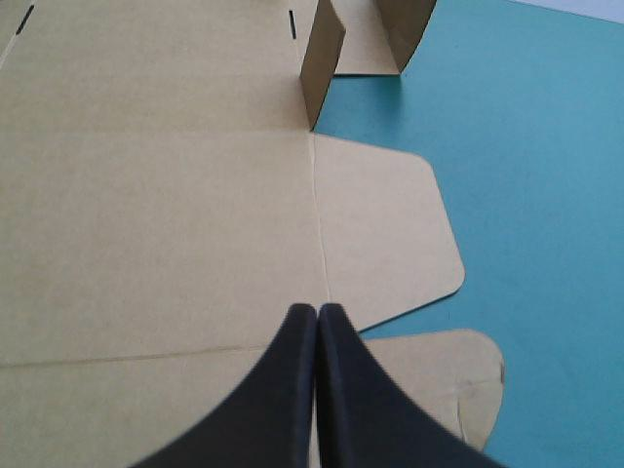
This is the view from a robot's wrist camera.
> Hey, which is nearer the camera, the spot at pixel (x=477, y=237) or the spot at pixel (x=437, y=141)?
The spot at pixel (x=477, y=237).
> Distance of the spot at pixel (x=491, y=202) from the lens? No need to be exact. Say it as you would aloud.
Thirty-nine centimetres.
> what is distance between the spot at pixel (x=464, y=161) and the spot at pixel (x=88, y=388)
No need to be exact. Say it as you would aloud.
Thirty-three centimetres.
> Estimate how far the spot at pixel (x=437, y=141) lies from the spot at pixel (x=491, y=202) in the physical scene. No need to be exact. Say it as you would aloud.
Eight centimetres.
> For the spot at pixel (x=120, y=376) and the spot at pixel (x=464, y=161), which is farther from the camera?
The spot at pixel (x=464, y=161).
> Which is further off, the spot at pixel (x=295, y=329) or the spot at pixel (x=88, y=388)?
The spot at pixel (x=88, y=388).
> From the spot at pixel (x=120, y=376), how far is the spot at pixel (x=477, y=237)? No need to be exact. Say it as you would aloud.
Twenty-six centimetres.
